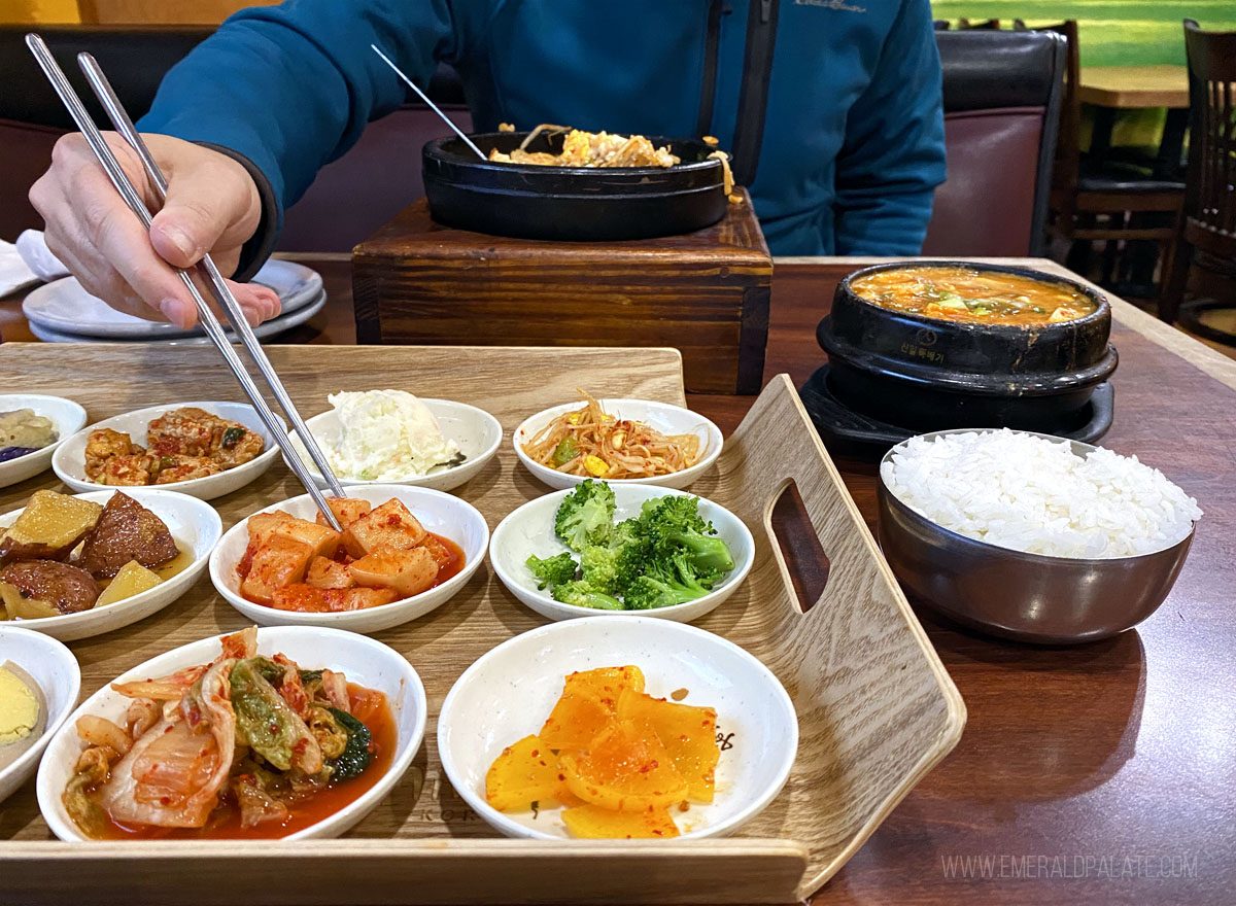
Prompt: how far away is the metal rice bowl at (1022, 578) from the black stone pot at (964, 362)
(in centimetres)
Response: 12.5

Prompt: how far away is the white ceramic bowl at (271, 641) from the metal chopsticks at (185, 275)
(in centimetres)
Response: 16.6

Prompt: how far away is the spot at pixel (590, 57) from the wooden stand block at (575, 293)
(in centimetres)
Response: 25.9

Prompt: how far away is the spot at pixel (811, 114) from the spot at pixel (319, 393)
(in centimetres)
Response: 42.5

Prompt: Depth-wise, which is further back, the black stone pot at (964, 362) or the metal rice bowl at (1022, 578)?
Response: black stone pot

